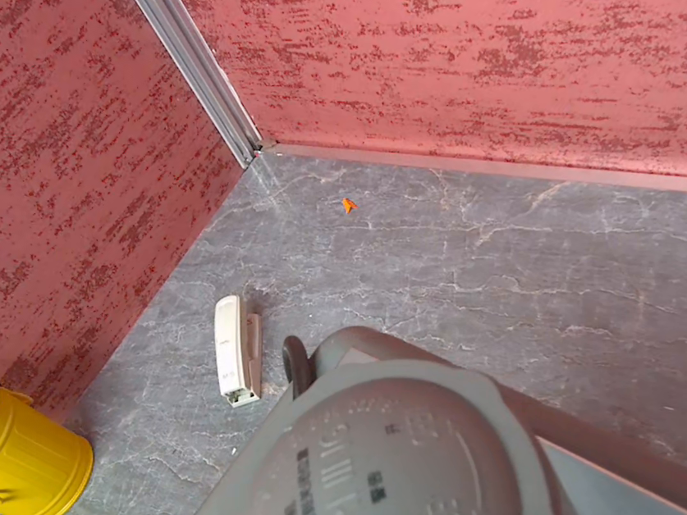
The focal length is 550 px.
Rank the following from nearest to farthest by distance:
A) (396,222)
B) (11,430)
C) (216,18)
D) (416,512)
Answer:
(416,512) < (11,430) < (396,222) < (216,18)

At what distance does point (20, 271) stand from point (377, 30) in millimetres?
462

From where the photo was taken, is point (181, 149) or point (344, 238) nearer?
point (344, 238)

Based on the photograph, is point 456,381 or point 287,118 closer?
point 456,381

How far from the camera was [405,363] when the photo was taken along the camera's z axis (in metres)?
0.112

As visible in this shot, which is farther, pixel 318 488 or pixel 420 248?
pixel 420 248

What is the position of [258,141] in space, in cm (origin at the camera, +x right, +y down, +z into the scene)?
(-12.1, -15.5, 86.9)

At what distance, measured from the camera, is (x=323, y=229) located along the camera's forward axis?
0.673 meters

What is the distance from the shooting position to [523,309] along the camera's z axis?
1.613ft

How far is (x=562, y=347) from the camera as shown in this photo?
452 mm

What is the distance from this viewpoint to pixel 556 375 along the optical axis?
43.9 cm

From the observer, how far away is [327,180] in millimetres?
729

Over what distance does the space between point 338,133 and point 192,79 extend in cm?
20.6

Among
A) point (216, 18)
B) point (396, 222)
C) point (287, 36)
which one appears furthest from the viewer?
point (216, 18)

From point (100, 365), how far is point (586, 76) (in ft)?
2.141

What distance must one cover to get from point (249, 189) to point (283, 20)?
20.5 centimetres

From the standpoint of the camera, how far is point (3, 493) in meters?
0.513

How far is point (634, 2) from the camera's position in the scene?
447 millimetres

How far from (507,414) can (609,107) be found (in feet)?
1.675

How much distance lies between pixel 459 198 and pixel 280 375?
0.865 feet

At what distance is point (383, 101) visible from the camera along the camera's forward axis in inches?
26.76

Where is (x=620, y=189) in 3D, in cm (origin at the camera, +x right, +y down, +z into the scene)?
(27.6, -6.1, 53.2)

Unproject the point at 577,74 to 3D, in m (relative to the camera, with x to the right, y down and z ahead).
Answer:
(0.221, -0.157, 0.520)
